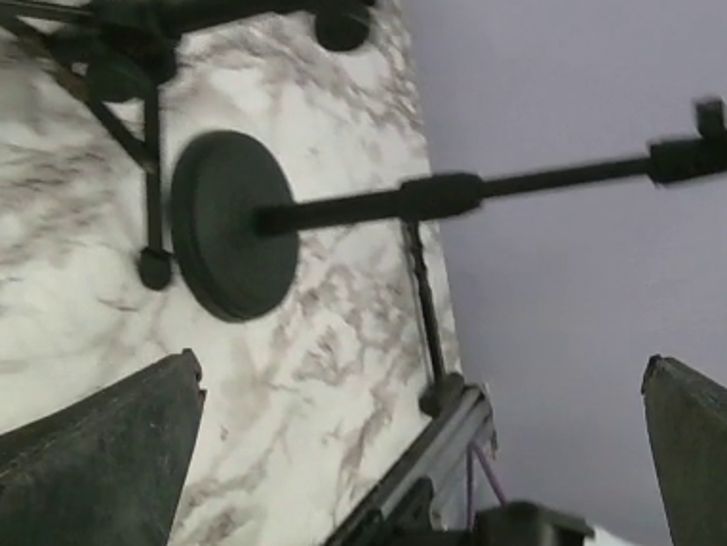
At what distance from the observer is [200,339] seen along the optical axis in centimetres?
40.9

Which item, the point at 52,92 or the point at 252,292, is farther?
the point at 252,292

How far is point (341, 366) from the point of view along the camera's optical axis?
1.812ft

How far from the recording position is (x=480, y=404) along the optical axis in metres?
0.836

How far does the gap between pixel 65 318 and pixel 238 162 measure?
5.62 inches

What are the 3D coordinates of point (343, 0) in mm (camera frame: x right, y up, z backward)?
(-6, 90, -249)

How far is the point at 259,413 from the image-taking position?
452 millimetres

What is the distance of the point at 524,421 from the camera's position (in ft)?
2.740

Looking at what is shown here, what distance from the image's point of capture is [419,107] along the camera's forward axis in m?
0.768

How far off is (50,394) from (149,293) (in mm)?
74

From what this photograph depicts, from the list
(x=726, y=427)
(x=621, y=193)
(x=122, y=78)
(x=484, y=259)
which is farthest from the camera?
(x=484, y=259)

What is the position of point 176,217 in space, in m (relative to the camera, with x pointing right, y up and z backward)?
(-0.094, 0.028, -0.394)

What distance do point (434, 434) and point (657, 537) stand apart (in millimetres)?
312

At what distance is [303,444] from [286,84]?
0.793 feet

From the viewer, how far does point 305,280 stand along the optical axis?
20.31 inches

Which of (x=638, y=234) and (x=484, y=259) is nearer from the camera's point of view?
(x=638, y=234)

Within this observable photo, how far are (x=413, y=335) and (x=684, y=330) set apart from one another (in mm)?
294

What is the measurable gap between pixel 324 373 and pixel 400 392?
13.4cm

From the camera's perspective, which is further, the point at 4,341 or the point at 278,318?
the point at 278,318

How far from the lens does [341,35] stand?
0.255 meters

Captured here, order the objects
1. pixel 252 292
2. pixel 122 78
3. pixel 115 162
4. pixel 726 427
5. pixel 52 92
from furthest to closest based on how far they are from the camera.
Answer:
pixel 252 292, pixel 115 162, pixel 52 92, pixel 122 78, pixel 726 427

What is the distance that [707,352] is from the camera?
739 millimetres

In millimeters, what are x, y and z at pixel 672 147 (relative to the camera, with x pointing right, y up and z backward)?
(150, 61, -347)
